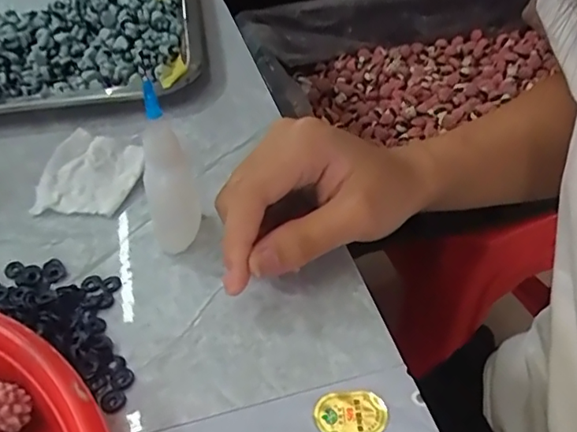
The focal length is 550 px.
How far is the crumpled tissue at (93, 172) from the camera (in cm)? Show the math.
Opposite edges: (43, 171), (142, 171)
Actual size ≈ 5.8 cm
Size in pixels = 142 - 43 = 99 px
Depth = focal length × actual size / size in pixels = 550 × 5.8 / 99 = 32.2 cm
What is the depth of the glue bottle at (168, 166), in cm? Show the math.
Opposite edges: (145, 78), (184, 250)
Actual size ≈ 8.3 cm
Size in pixels = √((184 - 145)² + (250 - 78)²) = 176 px
Depth = focal length × actual size / size in pixels = 550 × 8.3 / 176 = 25.9 cm
